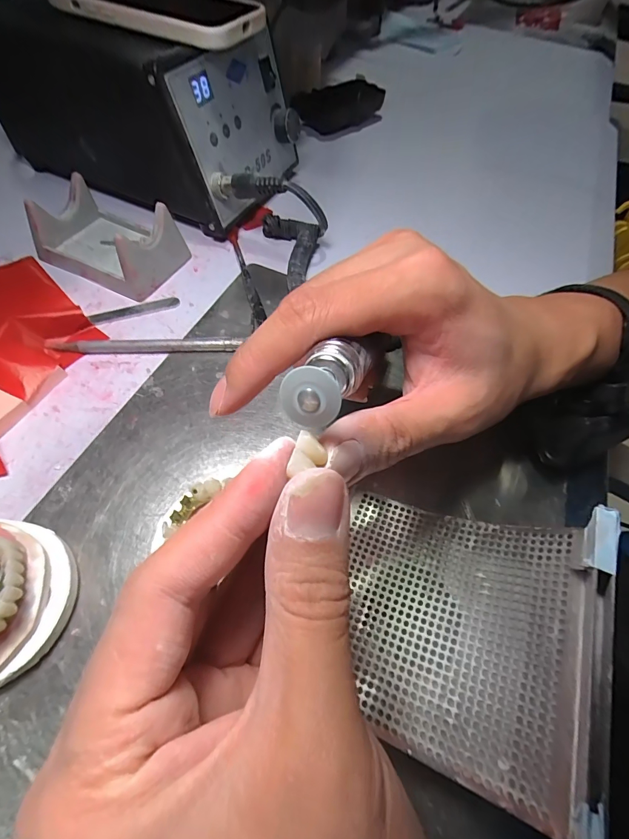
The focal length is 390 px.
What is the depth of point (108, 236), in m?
0.274
